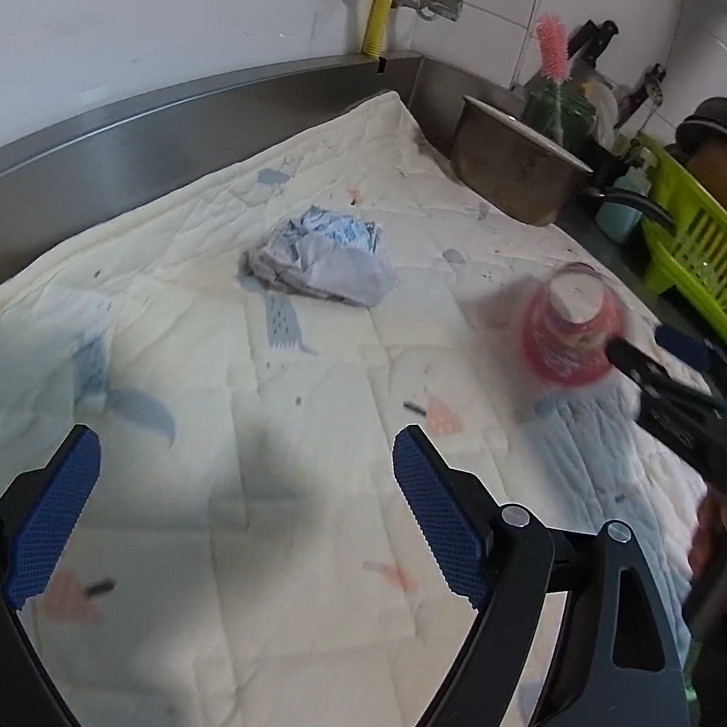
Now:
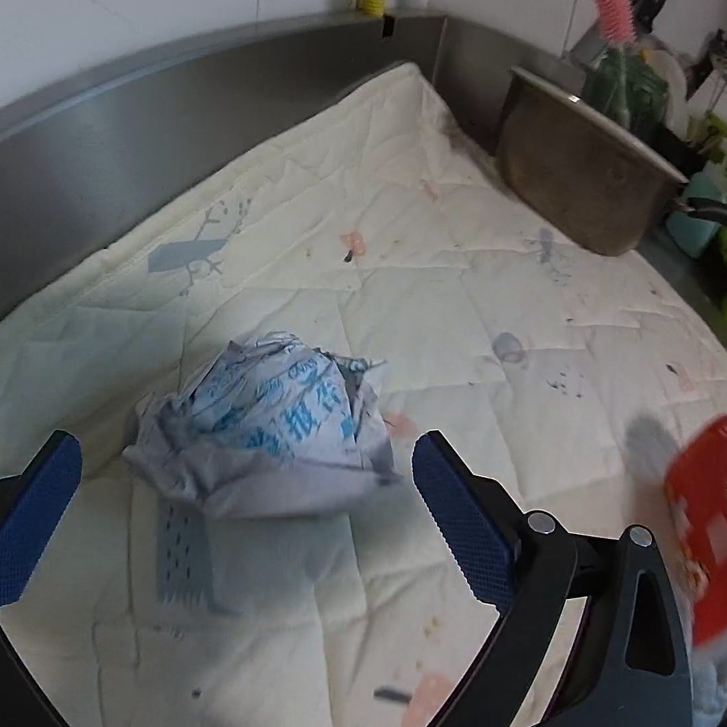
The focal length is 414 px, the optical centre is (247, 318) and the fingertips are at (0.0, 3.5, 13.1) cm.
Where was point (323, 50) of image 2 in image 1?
[337, 81]
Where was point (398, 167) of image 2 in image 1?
[382, 157]
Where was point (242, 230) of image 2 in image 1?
[296, 175]
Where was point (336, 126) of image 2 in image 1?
[346, 126]
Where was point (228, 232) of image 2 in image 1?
[291, 173]
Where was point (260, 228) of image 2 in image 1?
[305, 176]
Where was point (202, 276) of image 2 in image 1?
[275, 196]
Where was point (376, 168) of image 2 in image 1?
[368, 155]
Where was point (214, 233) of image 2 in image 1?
[286, 170]
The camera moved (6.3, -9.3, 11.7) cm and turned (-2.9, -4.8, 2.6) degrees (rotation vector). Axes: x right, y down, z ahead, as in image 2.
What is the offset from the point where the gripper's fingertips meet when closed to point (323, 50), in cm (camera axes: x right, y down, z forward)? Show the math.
In image 1: (337, 81)
Lens distortion: too large to triangulate
Depth ≈ 19.5 cm
Right of the camera ≈ 4.3 cm
Down from the camera ≈ -15.1 cm
Offset = (right, down, depth) - fingertips = (4.3, -15.1, 19.5) - (0.0, 3.5, 13.1) = (4.3, -18.6, 6.4) cm
Would closing now pinch that exact spot? no
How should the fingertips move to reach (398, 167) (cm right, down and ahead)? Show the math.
In image 1: (382, 157)
Lens distortion: too large to triangulate
Depth ≈ 27.2 cm
Right of the camera ≈ 11.0 cm
Down from the camera ≈ -11.0 cm
Offset = (right, down, depth) - fingertips = (11.0, -11.0, 27.2) - (0.0, 3.5, 13.1) = (11.0, -14.5, 14.1) cm
Would closing now pinch that exact spot? no
